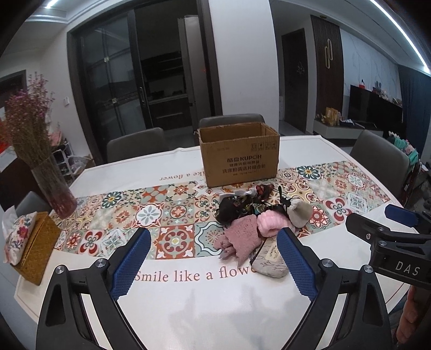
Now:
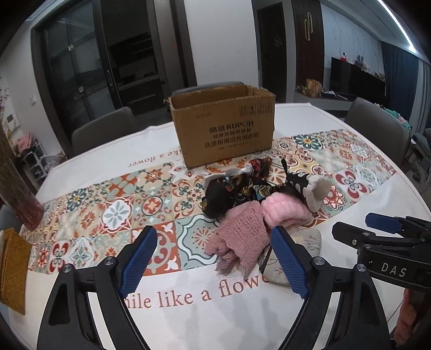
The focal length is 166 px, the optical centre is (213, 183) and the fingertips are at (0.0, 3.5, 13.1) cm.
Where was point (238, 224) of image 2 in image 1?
[238, 228]
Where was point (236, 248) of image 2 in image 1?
[234, 243]
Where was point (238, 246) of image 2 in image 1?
[236, 242]
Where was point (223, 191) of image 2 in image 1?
[231, 206]
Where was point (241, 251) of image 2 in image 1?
[237, 246]
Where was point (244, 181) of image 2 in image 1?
[248, 200]
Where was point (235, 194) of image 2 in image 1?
[240, 209]
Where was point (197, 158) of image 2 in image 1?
[216, 180]
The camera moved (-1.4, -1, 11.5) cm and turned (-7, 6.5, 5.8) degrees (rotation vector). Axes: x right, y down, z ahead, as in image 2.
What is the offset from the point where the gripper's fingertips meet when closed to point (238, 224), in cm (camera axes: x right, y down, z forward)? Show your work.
In image 1: (238, 228)
Lens distortion: small
Corrected for the turn = (238, 228) rotated by (7, -6.5, -5.8) degrees = (222, 205)
Parallax in y = 205 - 224 = -19 px
Pixels from centre = 205 - 183 = 22 px
Depth = (focal length * move down - pixels from centre * move ahead) / parallax = (166 * (-1) - 22 * 11.5) / (-19) = (-166 - 253) / (-19) = -419 / (-19) = 22.1 cm
Right of the camera ~ 3.4 cm
Down from the camera ~ 5.7 cm
From the fingertips = (right, down, depth) - fingertips = (3.4, 5.7, 22.1) - (0.0, 3.5, 13.1) = (3.4, 2.2, 9.0) cm
Would closing now pinch that exact spot? no
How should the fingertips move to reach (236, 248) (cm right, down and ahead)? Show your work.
In image 1: (234, 243)
Lens distortion: small
Corrected for the turn = (234, 243) rotated by (7, -6.5, -5.8) degrees = (219, 219)
Parallax in y = 219 - 248 = -29 px
Pixels from centre = 219 - 183 = 36 px
Depth = (focal length * move down - pixels from centre * move ahead) / parallax = (166 * (-1) - 36 * 11.5) / (-29) = (-166 - 414) / (-29) = -580 / (-29) = 20.0 cm
Right of the camera ~ 2.9 cm
Down from the camera ~ 8.4 cm
From the fingertips = (right, down, depth) - fingertips = (2.9, 8.4, 20.0) - (0.0, 3.5, 13.1) = (2.9, 4.9, 6.9) cm
Would closing now pinch that exact spot? no
